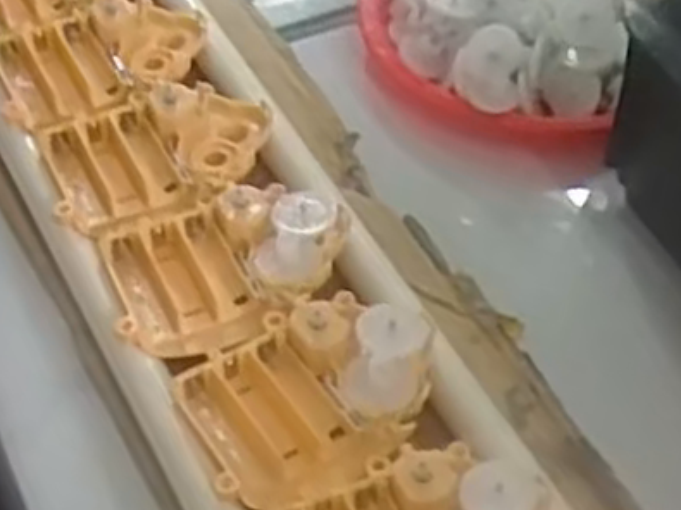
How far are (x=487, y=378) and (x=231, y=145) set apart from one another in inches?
6.35

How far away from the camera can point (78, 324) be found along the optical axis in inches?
20.47

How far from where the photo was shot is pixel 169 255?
520mm

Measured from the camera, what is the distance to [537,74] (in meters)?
0.607

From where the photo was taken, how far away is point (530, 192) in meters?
0.599

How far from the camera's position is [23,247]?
546mm

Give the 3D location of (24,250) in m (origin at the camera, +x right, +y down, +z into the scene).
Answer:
(-0.139, -0.001, 0.544)

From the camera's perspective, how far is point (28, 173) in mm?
561

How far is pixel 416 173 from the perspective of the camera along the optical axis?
0.601 meters

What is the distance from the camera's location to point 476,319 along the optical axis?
530 millimetres

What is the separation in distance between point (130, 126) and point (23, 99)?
0.181ft

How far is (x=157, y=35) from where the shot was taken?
0.622 metres

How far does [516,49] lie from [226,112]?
14.2cm

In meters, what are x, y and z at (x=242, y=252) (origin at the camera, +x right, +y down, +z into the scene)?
(-0.041, 0.000, 0.518)

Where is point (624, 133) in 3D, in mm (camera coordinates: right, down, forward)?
(123, -51, 547)
